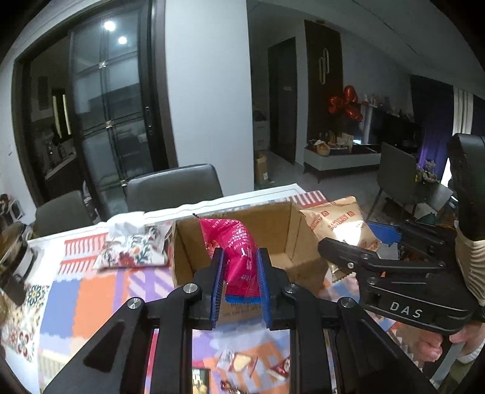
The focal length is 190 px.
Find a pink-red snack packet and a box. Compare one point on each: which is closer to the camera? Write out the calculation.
Pink-red snack packet: at (228, 234), depth ≈ 13.0 cm
Box: at (260, 163), depth ≈ 153.3 cm
Comparison: 13.0 < 153.3
Answer: pink-red snack packet
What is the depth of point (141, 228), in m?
0.41
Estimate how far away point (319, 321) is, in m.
0.06
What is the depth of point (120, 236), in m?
0.41
